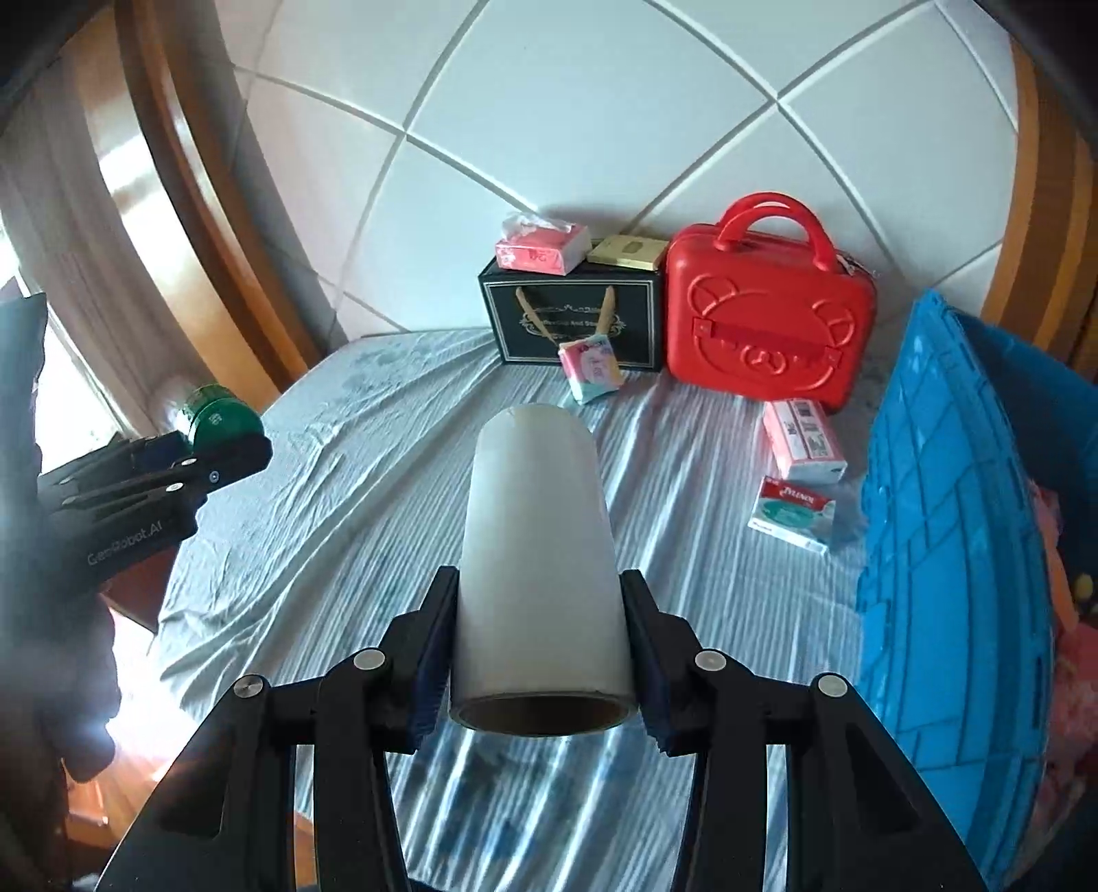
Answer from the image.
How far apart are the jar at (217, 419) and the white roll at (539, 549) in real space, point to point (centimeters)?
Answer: Approximately 16.6 cm.
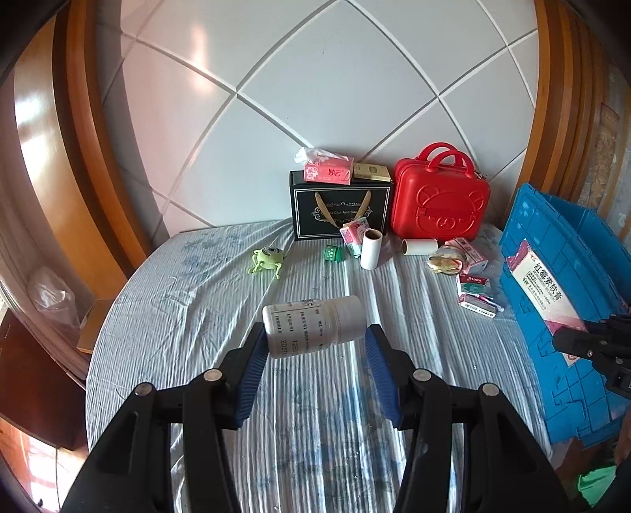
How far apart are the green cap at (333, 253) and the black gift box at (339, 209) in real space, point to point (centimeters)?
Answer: Approximately 12.9 cm.
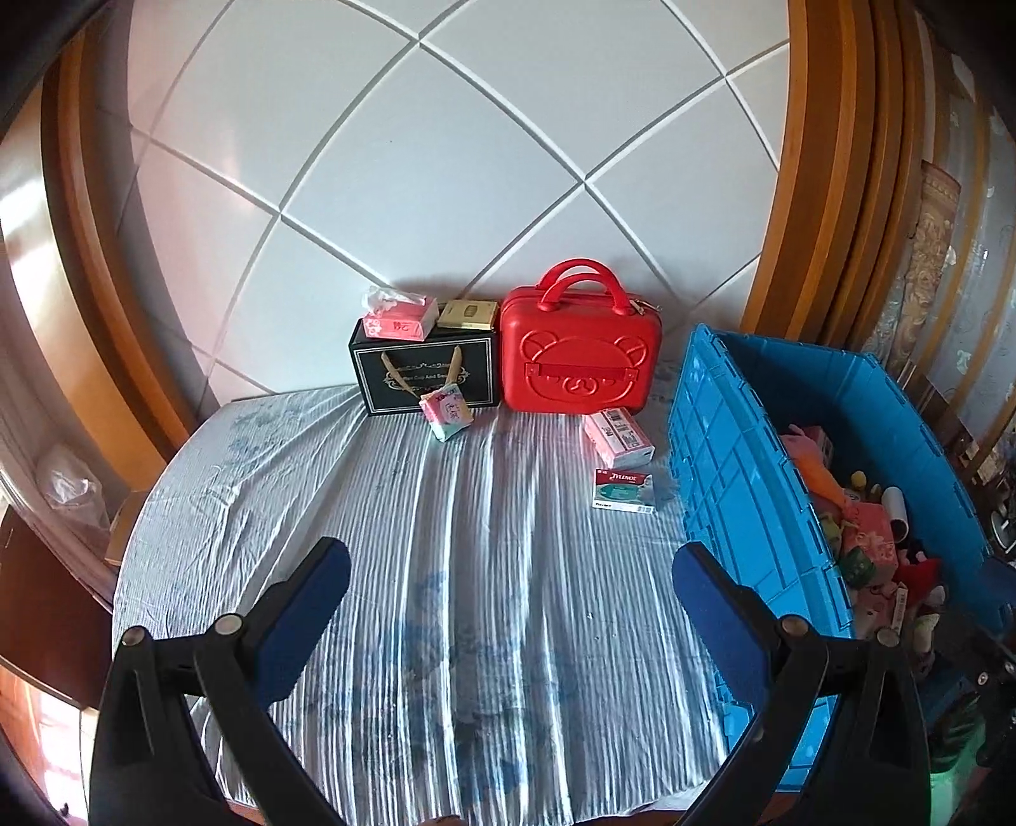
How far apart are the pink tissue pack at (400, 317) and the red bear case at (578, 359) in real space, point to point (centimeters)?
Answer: Approximately 32.5 cm.
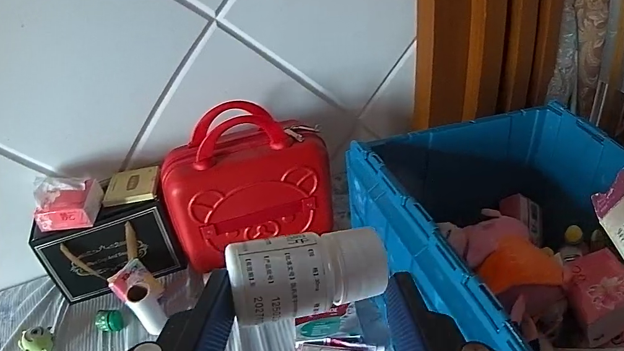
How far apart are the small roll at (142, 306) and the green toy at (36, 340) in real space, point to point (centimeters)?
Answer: Approximately 25.2 cm.
